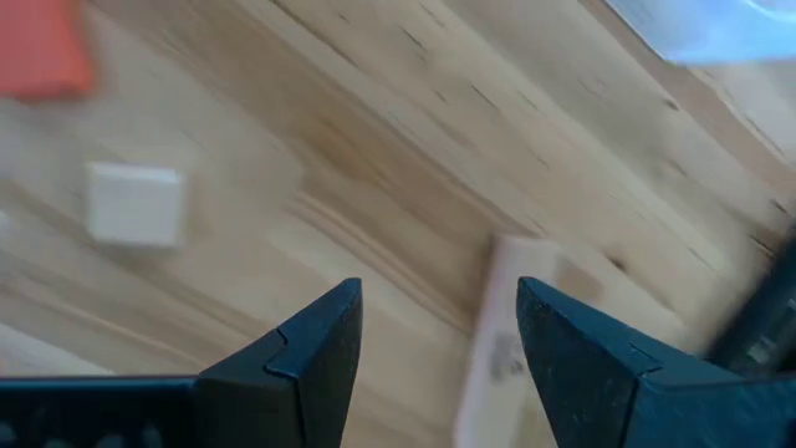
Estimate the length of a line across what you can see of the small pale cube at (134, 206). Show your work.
Real size ≈ 3.5 cm
Opposite edges: (131, 248), (138, 164)
Size in pixels = √((138 - 131)² + (248 - 164)²) = 84 px
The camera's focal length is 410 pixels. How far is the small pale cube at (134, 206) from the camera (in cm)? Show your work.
Distance from the camera = focal length × real size / size in pixels = 410 × 3.5 / 84 = 17.1 cm
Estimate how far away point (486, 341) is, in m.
0.209
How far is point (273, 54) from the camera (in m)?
0.173
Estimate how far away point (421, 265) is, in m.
0.204
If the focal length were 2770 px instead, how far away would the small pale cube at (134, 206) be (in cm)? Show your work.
Distance from the camera = focal length × real size / size in pixels = 2770 × 3.5 / 84 = 115.4 cm
